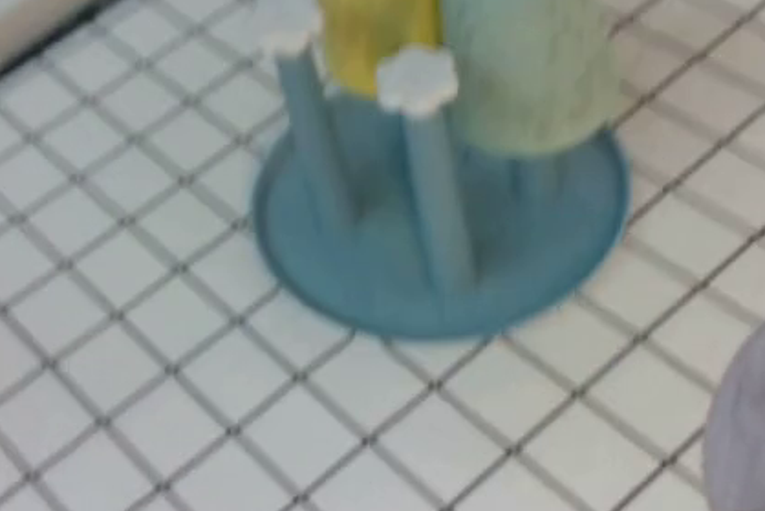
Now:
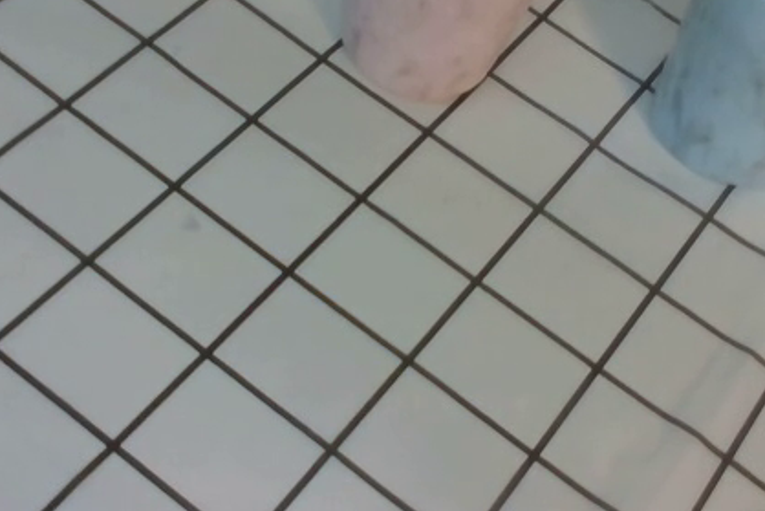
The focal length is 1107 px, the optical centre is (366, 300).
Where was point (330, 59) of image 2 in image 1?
[673, 462]
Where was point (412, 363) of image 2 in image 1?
out of view
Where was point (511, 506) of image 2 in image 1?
out of view
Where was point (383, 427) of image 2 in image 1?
out of view
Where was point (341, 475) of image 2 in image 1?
out of view
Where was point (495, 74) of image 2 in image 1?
out of view
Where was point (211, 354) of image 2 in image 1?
out of view
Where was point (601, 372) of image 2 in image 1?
out of view
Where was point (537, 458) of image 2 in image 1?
out of view
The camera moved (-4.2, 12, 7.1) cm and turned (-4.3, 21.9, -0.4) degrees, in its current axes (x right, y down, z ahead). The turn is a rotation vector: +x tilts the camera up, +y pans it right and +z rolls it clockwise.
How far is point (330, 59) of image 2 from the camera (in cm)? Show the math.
Match in image 1: (673, 462)
Lens distortion: small
With the camera's turn undone = (673, 462) rotated by (4.3, -21.9, 0.4) degrees = (240, 374)
Disparity in y = 374 - 59 = 315 px
Pixels from centre = 374 - 300 = 74 px
Depth = (focal length * move down - pixels from centre * move ahead) / disparity = (1107 * 12 - 74 * 7.1) / 315 = (13284 - 525.4) / 315 = 12758.6 / 315 = 40.5 cm
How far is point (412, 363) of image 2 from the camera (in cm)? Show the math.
Match in image 1: out of view, so can't triangulate
Estimated depth ~ 34.8 cm
